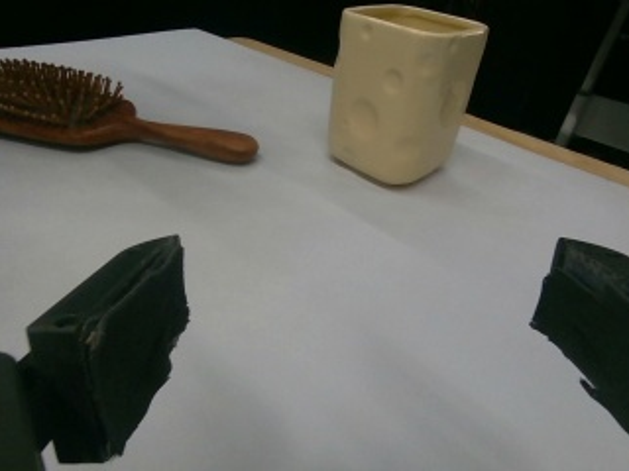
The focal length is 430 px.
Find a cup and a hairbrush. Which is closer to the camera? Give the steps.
Cup: at (411, 50), depth ≈ 25.9 cm
Hairbrush: at (50, 103), depth ≈ 31.5 cm
Compare the depths: 25.9 < 31.5
Closer: cup
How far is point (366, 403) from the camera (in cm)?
17.7
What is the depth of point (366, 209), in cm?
29.7
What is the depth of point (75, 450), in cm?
6.5
